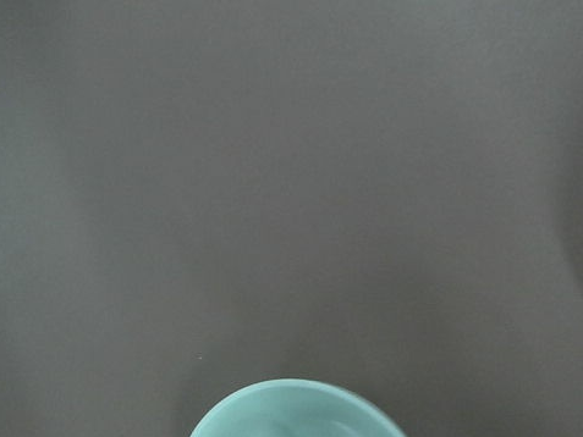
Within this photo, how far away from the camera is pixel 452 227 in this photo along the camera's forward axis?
12.29 inches

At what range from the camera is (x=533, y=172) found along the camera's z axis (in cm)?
30.2

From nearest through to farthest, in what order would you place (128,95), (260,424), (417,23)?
(260,424) < (417,23) < (128,95)

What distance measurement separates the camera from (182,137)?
0.368m

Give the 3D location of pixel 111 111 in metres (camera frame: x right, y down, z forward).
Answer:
(-0.122, -0.073, 0.386)

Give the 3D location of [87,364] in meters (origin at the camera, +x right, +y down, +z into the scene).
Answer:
(-0.138, 0.099, 0.376)

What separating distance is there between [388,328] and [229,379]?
0.339 feet

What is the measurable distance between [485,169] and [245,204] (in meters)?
0.141

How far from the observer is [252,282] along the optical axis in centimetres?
34.5

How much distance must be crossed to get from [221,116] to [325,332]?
0.150 metres

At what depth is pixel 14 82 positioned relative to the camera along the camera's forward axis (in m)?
0.414

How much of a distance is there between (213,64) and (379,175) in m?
0.130

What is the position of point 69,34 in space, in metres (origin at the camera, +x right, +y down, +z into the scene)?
(-0.157, -0.130, 0.402)

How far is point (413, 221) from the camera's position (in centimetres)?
31.9

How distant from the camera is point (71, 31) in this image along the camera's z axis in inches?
15.81

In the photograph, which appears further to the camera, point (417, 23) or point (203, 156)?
point (203, 156)

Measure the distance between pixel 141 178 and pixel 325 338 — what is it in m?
0.161

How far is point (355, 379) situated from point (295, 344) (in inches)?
1.58

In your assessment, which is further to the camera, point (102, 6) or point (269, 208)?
point (102, 6)

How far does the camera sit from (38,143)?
403 mm

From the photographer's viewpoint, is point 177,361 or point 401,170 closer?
point 401,170

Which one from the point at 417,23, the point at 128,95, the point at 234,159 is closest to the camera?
the point at 417,23

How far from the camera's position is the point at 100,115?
15.30 inches
